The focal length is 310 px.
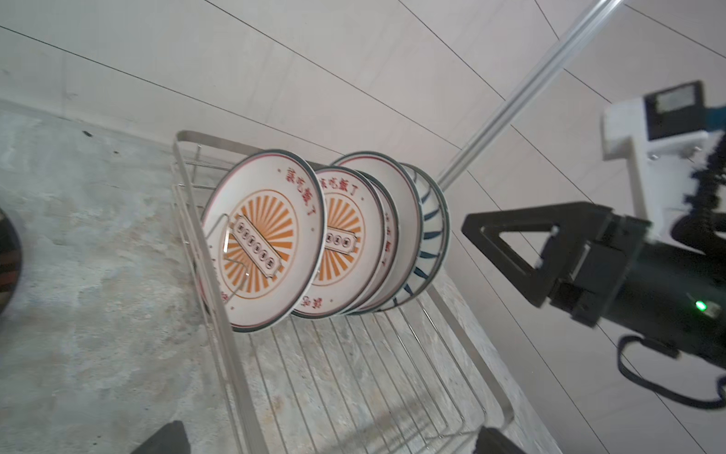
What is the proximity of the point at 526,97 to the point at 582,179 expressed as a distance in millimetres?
218

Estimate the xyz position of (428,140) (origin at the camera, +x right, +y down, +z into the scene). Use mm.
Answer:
(152, -189, 789)

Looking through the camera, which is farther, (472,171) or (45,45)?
(472,171)

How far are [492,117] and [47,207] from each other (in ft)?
2.83

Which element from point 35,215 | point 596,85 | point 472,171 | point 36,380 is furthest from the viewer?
point 472,171

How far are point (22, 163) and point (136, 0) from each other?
0.733 feet

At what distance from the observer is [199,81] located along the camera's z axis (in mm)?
466

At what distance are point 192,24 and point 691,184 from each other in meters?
0.52

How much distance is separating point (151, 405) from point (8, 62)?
0.42 m

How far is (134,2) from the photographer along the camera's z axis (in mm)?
376

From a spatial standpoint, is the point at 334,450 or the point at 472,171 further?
the point at 472,171

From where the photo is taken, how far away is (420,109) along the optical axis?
709mm

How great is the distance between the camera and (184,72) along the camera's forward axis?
0.45 m

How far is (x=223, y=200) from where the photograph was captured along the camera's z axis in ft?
1.15

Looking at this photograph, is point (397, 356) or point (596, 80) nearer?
point (397, 356)

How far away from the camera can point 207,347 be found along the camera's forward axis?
30.1 centimetres

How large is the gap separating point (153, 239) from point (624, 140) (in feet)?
1.45

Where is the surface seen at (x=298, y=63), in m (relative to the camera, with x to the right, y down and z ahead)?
(-0.109, -0.244, 0.521)

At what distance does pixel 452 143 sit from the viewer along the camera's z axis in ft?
2.75

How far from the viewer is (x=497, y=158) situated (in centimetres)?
83.0

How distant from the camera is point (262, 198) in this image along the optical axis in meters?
0.33

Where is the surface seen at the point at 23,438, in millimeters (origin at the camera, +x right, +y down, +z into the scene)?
(-240, 138, 178)

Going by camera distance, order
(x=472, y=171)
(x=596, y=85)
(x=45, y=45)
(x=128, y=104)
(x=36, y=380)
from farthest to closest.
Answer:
(x=472, y=171) > (x=596, y=85) > (x=128, y=104) > (x=45, y=45) > (x=36, y=380)
